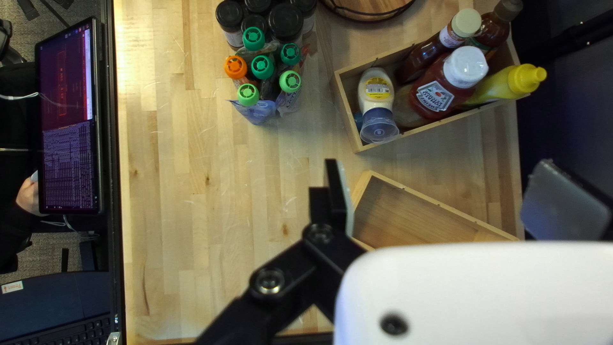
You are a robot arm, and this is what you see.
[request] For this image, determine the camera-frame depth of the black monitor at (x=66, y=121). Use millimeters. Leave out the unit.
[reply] 651
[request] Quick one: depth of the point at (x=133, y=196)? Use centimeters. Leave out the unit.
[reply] 62.6
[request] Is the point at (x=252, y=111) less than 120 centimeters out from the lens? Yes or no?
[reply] Yes.
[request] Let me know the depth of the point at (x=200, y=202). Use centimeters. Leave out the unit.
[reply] 63.0
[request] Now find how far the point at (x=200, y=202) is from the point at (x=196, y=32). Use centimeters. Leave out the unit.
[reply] 32.2
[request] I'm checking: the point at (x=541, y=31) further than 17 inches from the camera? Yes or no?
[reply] Yes.
